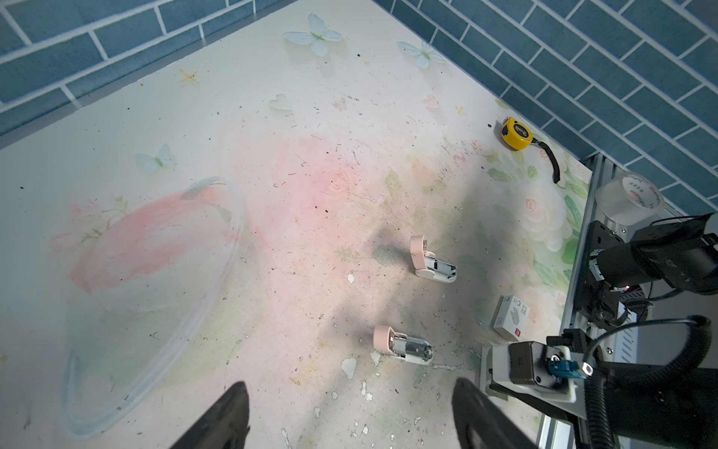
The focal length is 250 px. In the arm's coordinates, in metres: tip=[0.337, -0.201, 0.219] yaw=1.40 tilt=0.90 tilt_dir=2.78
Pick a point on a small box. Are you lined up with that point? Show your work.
Small box: at (511, 316)
Where the gripper would land, going straight down: (302, 373)
Gap right in the picture ≈ 0.284 m
Gap up in the picture ≈ 0.063 m
Picture right, in the arm's axes = (cos(yaw), sin(yaw)) = (cos(1.40), sin(1.40)) = (0.170, 0.985)
Picture up, in the arm's axes = (-sin(yaw), cos(yaw)) = (-0.985, 0.170)
Move = gap right × picture right + gap up × picture up = 0.284 × (0.170, 0.985) + 0.063 × (-0.985, 0.170) = (-0.014, 0.290) m
Goal = tip + move = (0.337, -0.201) + (-0.014, 0.290) = (0.323, 0.089) m
Distance to move = √((-0.014)² + 0.290²) = 0.290 m
Lined up (within 0.02 m)? 0.290 ≥ 0.02, so no
